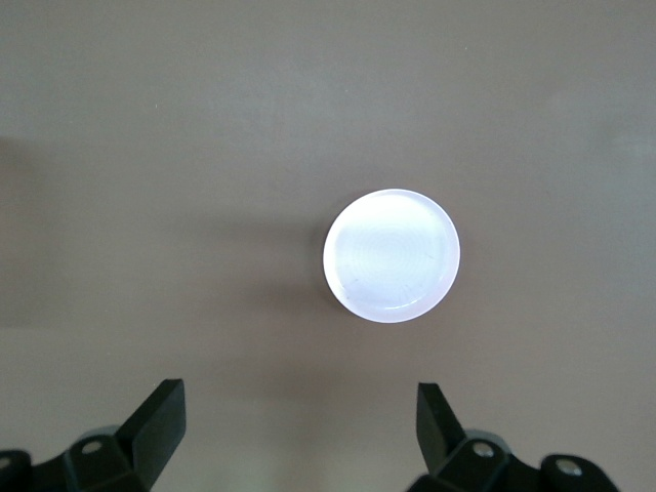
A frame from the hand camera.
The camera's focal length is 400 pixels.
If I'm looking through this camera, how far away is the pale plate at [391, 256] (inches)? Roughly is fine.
about 22 inches
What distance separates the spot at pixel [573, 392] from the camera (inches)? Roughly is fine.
about 24 inches
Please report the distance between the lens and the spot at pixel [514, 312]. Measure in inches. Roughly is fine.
about 23 inches
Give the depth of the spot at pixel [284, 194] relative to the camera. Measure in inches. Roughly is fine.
about 21 inches
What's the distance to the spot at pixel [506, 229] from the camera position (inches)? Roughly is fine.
about 22 inches
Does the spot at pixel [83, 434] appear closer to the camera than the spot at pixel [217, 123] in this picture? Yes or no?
no
